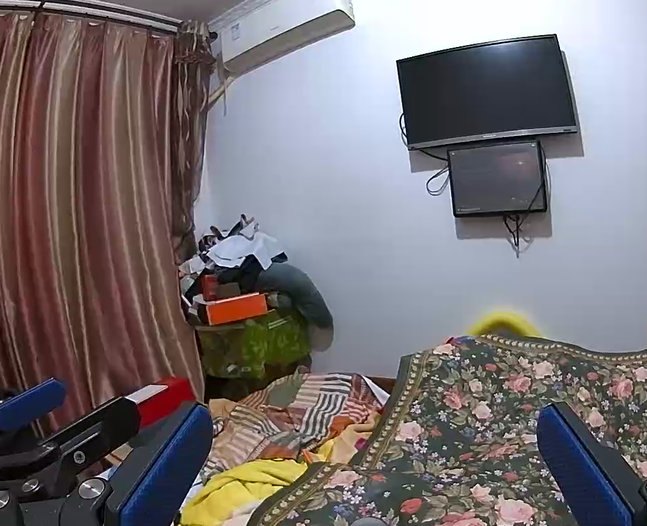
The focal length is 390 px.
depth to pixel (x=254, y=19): 1.88 meters
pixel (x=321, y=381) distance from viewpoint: 1.29 meters
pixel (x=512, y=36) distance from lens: 1.30 meters
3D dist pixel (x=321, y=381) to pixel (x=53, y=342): 1.22 meters
